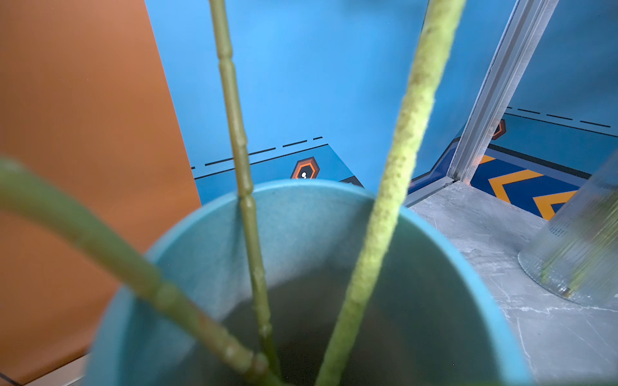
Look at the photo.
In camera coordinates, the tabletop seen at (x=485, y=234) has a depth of 363 millimetres.
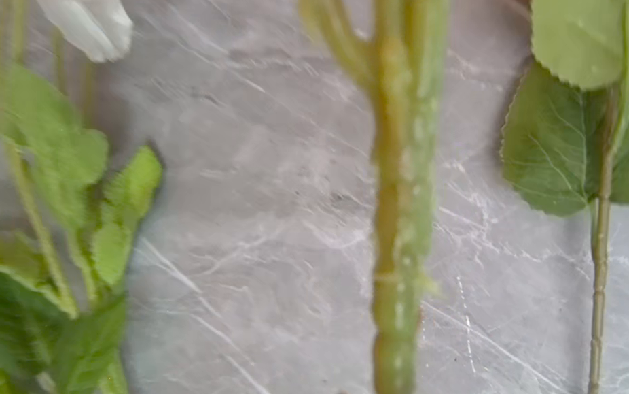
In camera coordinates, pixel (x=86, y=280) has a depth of 230 millimetres.
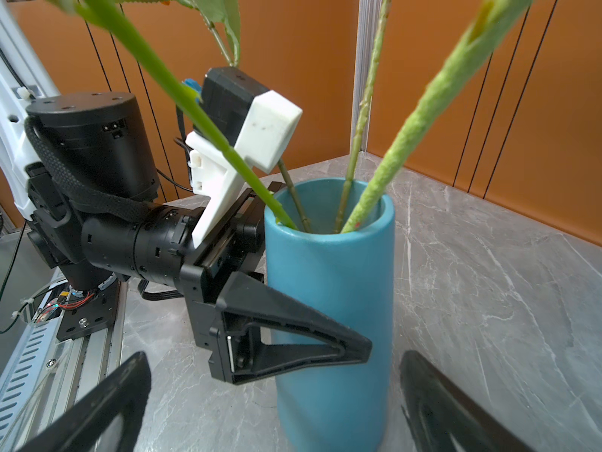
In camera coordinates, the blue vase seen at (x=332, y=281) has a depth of 132 millimetres.
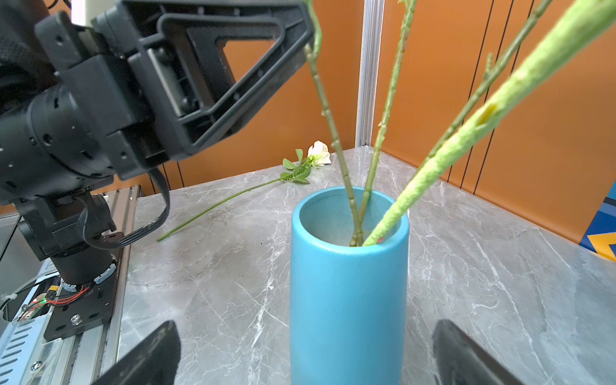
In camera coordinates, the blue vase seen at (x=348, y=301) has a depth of 140 millimetres.
